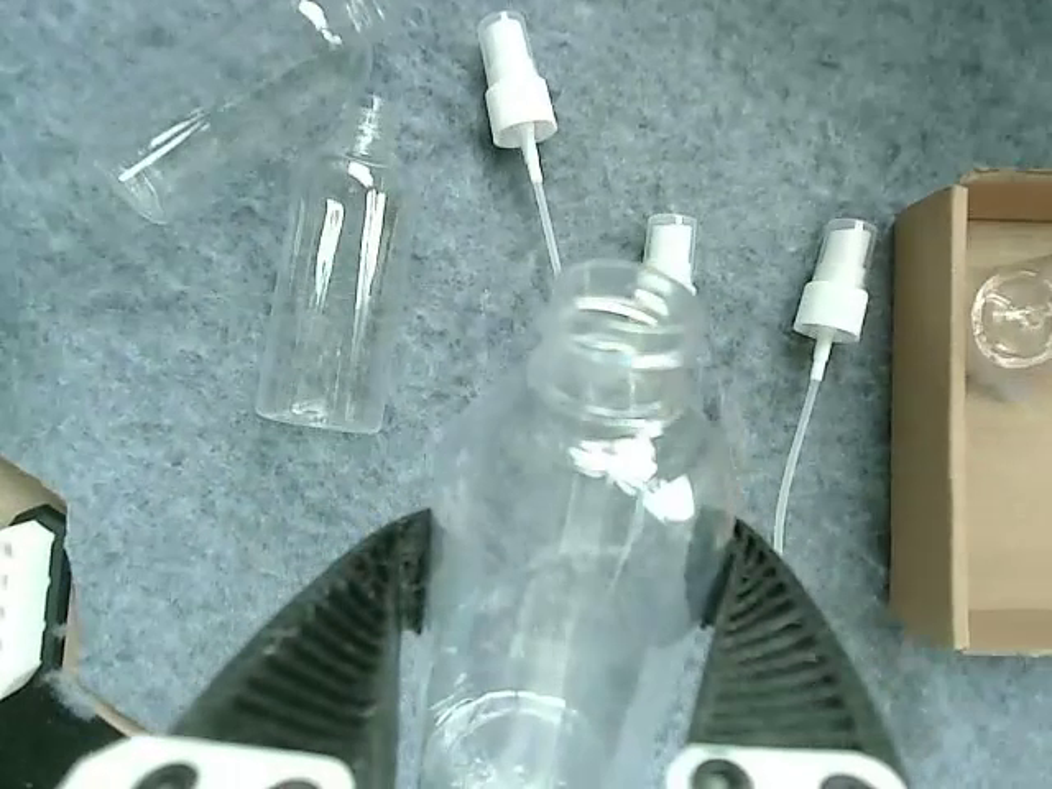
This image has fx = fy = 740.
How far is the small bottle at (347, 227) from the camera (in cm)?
26.9
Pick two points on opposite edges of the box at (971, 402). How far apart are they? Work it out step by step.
Real size ≈ 15.2 cm
Edges: (971, 175), (971, 651)
Apparent size = 651 − 175 = 476 px
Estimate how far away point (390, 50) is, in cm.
27.3
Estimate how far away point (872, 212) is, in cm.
27.8
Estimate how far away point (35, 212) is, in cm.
26.7
